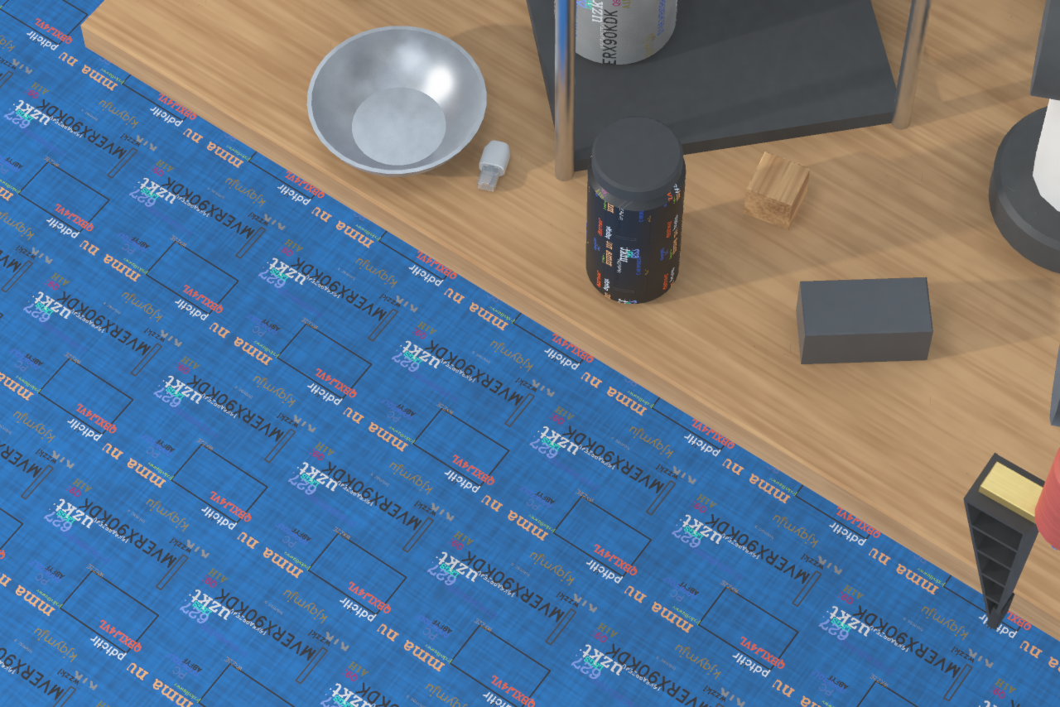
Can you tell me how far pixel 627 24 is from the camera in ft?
6.773

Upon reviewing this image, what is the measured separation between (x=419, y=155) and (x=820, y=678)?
91.2 cm

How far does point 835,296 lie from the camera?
78.25 inches

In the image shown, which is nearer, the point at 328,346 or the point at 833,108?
the point at 833,108

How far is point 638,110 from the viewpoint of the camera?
209.2cm

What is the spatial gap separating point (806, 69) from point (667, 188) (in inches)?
9.25

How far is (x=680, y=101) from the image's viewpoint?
2096mm

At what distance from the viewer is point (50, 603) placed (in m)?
2.854

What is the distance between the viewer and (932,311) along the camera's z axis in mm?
2027

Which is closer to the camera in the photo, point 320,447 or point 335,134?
point 335,134

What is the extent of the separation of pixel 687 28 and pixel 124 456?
1.000 m

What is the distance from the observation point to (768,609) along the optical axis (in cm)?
284.7

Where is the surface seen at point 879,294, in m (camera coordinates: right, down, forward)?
(0.227, -0.038, 1.988)

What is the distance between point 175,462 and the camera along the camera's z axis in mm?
2928

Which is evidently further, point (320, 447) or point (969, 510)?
point (320, 447)

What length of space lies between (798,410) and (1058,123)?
248mm

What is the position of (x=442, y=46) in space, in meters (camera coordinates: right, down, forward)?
(-0.060, -0.210, 2.098)
